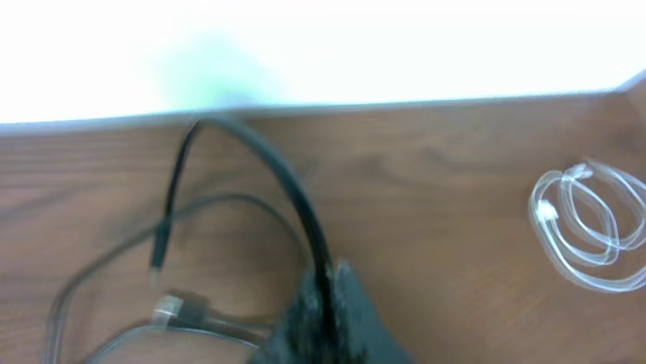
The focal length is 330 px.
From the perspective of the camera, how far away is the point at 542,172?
1.317 ft

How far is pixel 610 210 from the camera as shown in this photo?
1.308ft

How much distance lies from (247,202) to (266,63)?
0.122 m

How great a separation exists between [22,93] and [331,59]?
9.48 inches

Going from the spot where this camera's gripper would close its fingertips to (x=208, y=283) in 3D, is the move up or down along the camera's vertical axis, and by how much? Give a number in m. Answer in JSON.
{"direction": "down", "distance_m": 0.045}

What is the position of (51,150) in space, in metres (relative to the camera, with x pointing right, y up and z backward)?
(-0.225, 0.026, -0.272)

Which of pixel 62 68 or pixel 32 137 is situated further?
pixel 32 137

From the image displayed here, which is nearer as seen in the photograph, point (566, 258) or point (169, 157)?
point (169, 157)

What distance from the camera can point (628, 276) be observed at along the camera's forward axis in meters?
0.359

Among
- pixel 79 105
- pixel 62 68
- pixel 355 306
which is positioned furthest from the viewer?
pixel 79 105

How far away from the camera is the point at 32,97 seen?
244mm

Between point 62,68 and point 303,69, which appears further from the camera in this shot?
point 303,69

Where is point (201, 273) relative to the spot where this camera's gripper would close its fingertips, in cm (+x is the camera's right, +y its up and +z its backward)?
(-9.3, -3.8, -16.2)

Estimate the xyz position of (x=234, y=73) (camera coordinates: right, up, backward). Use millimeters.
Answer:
(-73, 91, -279)

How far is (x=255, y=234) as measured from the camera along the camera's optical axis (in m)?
0.282

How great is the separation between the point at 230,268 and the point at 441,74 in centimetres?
30.0

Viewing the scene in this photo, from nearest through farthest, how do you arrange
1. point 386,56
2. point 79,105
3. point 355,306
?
1. point 355,306
2. point 79,105
3. point 386,56

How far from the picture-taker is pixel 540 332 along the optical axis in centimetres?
30.4

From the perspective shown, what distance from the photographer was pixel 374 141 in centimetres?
35.9

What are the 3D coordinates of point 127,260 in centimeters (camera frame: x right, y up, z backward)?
(-14.7, -6.1, -24.9)

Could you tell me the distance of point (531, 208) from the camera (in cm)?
36.9

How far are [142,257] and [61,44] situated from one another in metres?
0.157

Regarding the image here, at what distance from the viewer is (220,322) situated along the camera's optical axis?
245 millimetres

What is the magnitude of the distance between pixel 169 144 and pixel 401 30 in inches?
9.15

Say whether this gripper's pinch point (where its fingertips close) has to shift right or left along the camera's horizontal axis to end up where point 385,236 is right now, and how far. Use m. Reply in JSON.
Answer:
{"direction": "right", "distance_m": 0.062}

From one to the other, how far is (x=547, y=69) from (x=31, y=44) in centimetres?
52.8

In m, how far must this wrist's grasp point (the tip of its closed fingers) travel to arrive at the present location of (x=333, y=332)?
0.035
